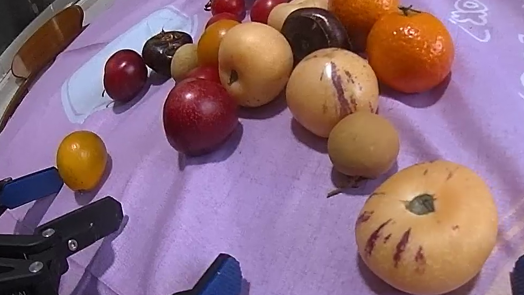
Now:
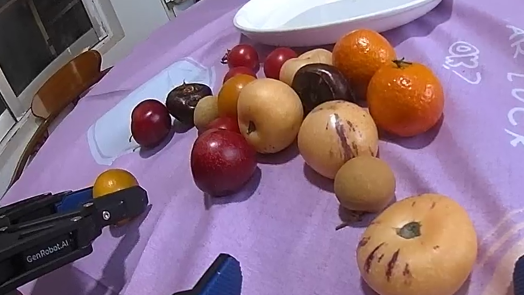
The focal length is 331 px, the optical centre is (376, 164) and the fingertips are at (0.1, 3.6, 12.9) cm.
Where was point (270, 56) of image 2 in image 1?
[258, 2]
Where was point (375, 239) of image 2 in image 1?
[379, 215]
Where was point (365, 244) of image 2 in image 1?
[366, 220]
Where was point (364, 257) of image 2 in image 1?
[366, 236]
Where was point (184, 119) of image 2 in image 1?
[162, 70]
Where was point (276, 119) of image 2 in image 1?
[262, 68]
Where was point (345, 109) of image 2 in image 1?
[343, 57]
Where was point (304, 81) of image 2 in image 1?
[295, 27]
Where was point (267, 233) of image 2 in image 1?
[248, 199]
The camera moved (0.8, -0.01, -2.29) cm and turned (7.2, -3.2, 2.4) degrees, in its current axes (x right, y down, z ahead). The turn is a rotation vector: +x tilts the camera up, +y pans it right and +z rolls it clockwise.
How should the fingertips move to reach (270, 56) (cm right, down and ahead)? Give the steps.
Same point in image 1: (258, 2)
Lens distortion: too large to triangulate
Depth ≈ 25.5 cm
Right of the camera ≈ -8.8 cm
Down from the camera ≈ -8.9 cm
From the fingertips = (right, down, depth) - fingertips = (-8.8, -8.9, 25.5) - (0.1, 3.6, 12.9) = (-8.9, -12.5, 12.6) cm
If I closed now, would that point be between the fingertips? no
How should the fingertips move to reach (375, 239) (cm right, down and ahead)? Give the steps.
Same point in image 1: (379, 215)
Lens distortion: small
Corrected for the turn = (379, 215) rotated by (-7.2, 3.2, -2.4) degrees = (401, 258)
Disparity in x = 401 - 375 = 26 px
Pixels from centre = 401 - 376 = 25 px
Depth = (focal length * move right - pixels from centre * move ahead) / disparity = (331 * 0.8 - 25 * (-2.29)) / 26 = (264.8 - (-57.25)) / 26 = 322.05 / 26 = 12.4 cm
Right of the camera = (x - centre x) * depth / focal length = (375 - 376) * 12.4 / 331 = 0.0 cm
Down from the camera = (y - centre y) * depth / focal length = (239 - 164) * 12.4 / 331 = 2.8 cm
From the fingertips = (right, down, depth) - fingertips = (0.0, 2.8, 12.4) - (0.1, 3.6, 12.9) = (-0.1, -0.8, -0.5) cm
If I closed now, would that point be between the fingertips? yes
